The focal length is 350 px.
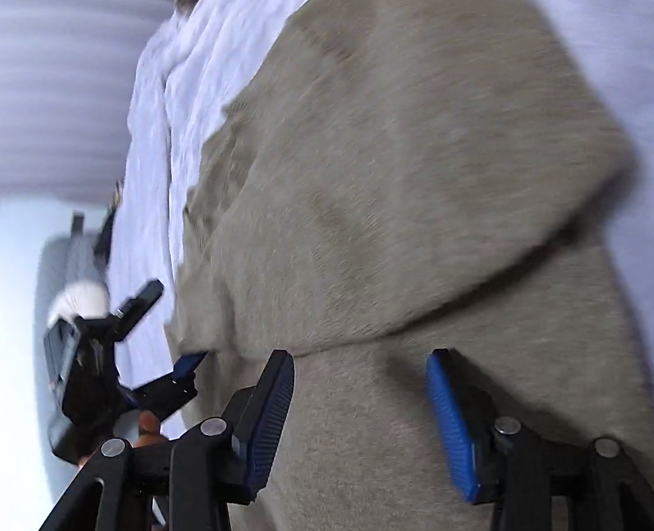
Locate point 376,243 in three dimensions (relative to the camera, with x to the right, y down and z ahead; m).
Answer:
(0.017, -0.008, 0.120)

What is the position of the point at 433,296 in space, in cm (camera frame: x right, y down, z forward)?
(3.1, 0.9, 9.9)

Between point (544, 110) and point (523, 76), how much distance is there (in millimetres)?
12

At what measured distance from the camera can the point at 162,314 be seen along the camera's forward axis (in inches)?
18.18

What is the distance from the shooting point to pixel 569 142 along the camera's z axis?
65 millimetres

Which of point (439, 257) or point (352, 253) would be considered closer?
point (439, 257)

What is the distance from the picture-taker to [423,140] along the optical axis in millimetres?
103

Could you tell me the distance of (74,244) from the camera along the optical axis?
1.471 meters

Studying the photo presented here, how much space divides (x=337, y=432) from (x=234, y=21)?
30.2 cm

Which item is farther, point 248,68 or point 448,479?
point 248,68

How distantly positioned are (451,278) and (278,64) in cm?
16.1

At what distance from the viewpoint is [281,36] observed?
175 mm

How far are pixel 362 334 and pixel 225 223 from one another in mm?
148

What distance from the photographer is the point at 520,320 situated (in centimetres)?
7.9

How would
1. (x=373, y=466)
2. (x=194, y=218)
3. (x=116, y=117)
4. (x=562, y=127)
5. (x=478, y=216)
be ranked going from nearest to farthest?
(x=562, y=127), (x=478, y=216), (x=373, y=466), (x=194, y=218), (x=116, y=117)

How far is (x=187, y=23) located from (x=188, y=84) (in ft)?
0.596

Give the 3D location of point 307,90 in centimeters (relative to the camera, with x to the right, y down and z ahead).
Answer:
(-1.1, -8.6, 15.8)

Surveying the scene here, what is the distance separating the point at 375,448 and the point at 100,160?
2.161 m

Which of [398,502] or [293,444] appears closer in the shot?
[398,502]

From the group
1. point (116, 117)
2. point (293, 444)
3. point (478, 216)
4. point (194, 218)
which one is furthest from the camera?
point (116, 117)

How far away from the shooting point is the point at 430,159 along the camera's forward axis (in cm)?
10.1

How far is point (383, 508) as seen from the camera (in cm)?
11.3

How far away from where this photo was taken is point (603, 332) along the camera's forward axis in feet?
0.194
